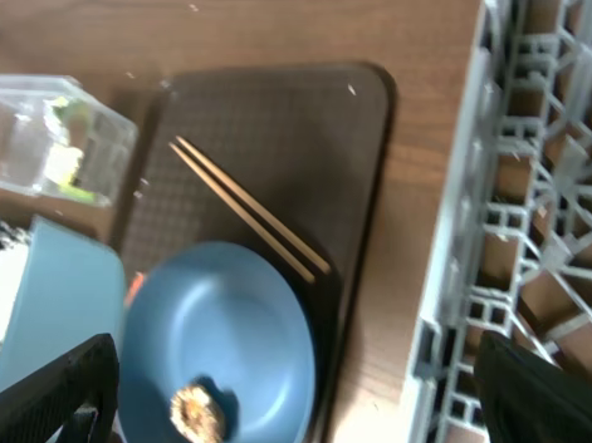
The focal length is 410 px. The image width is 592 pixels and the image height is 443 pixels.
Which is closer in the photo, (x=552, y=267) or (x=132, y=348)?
(x=552, y=267)

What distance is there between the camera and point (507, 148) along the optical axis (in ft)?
0.966

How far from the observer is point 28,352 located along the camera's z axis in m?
0.193

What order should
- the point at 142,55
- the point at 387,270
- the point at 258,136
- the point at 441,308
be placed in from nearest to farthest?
the point at 441,308, the point at 387,270, the point at 258,136, the point at 142,55

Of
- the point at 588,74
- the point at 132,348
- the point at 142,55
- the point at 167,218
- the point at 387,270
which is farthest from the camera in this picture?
the point at 142,55

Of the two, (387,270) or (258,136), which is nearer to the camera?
(387,270)

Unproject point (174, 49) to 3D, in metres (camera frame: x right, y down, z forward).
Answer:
(-0.155, -0.219, 0.516)

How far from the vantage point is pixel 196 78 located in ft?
1.570

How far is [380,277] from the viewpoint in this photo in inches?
13.03

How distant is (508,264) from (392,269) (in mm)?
84

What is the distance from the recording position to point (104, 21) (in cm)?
60.6

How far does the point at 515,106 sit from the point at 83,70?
22.88 inches

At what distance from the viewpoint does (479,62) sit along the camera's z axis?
0.231m

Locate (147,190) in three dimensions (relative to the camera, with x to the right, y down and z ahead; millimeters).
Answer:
(-171, -36, 473)

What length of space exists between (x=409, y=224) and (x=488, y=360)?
246mm

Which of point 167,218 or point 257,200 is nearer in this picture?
point 257,200

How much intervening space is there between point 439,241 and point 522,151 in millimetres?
128

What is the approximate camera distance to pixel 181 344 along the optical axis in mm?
395

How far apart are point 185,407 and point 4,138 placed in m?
0.558

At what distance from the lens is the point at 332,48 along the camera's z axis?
405mm

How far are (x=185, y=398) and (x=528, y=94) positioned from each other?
37.6 centimetres

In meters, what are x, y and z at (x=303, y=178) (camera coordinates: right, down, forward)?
(0.007, -0.040, 0.381)

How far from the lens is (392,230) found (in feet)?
1.098
